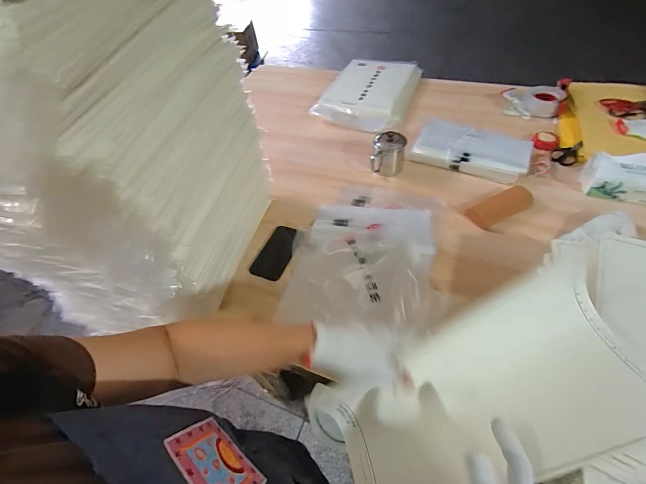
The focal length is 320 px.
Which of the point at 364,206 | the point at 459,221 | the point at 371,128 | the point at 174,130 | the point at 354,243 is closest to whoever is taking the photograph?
the point at 174,130

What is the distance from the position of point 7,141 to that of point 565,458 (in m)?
0.59

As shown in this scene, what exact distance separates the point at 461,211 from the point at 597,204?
1.046ft

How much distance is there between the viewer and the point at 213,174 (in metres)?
0.55

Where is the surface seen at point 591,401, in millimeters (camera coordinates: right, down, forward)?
(299, 177, 352)

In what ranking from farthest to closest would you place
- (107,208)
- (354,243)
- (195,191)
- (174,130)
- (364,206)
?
(364,206) > (354,243) > (195,191) > (174,130) > (107,208)

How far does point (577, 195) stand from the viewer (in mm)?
781

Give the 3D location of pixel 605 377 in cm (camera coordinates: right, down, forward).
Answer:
(31.7, 15.2, 35.5)

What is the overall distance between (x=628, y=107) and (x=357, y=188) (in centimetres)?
85.1

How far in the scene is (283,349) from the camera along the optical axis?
0.37m

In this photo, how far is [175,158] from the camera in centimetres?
44.9

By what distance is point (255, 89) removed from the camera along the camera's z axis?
1.35 metres

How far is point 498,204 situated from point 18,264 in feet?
2.95

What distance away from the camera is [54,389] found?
232 millimetres

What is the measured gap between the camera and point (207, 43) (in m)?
0.51

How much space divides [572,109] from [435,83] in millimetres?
453

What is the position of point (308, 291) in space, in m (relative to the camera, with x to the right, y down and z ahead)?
(-0.031, 0.102, 0.656)

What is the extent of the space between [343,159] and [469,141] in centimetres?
36.3

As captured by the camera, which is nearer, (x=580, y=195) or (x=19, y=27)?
(x=19, y=27)

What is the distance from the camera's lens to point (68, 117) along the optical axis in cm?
29.2

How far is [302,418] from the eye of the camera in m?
1.27

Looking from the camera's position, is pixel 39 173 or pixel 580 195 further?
pixel 580 195
